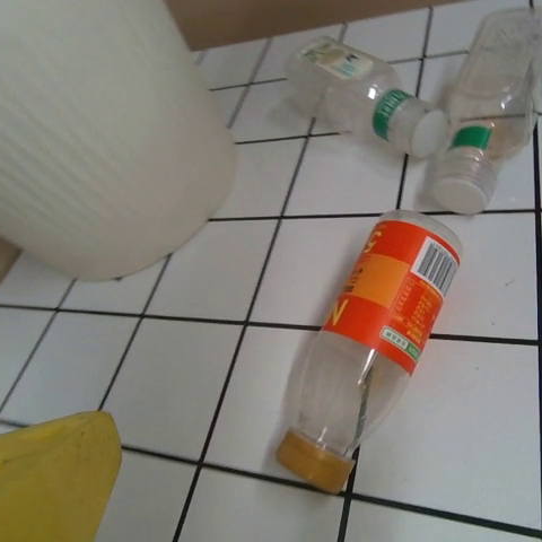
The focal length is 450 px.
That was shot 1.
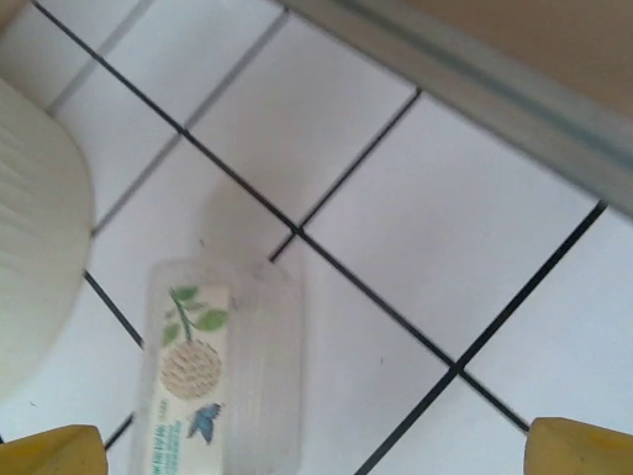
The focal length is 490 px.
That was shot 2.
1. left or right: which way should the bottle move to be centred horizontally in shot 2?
right
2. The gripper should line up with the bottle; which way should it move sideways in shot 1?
right
